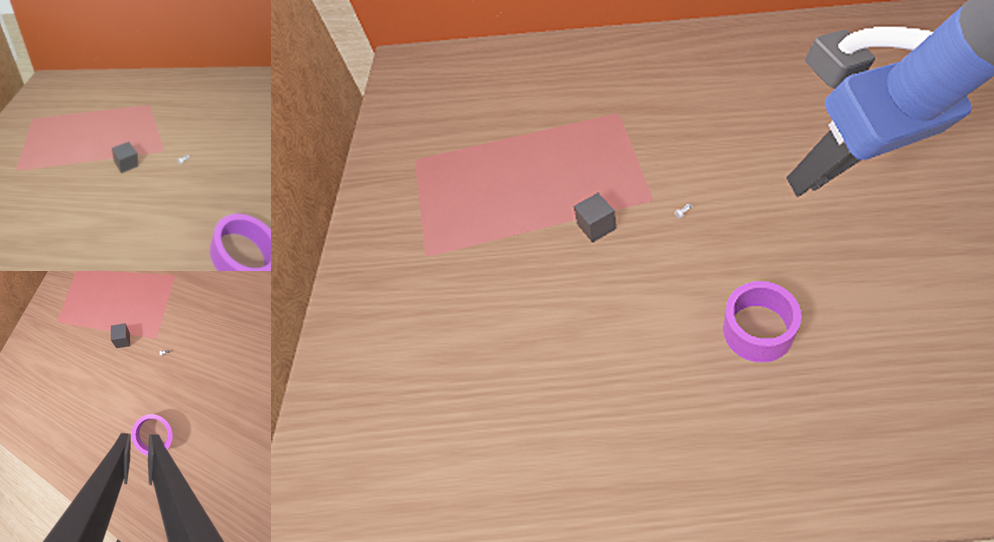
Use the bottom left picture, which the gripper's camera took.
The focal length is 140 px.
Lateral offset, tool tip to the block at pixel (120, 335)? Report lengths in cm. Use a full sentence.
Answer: Laterally, the block at pixel (120, 335) lies away from the gripper tips by 5.8 cm left.
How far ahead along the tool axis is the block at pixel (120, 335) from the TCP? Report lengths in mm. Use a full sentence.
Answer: The gripper's remaining advance to be level with the block at pixel (120, 335) is 322 mm.
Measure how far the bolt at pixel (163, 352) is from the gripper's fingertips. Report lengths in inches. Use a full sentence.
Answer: Measured from the fingertips, the bolt at pixel (163, 352) is 13.3 in away.
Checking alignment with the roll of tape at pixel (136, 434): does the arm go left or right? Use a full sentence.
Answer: To line up with the roll of tape at pixel (136, 434), the gripper must shift left.
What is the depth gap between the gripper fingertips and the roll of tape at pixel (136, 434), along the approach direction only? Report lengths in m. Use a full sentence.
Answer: Looking down the gripper's axis, the fingertips are behind the roll of tape at pixel (136, 434) by 0.219 m.
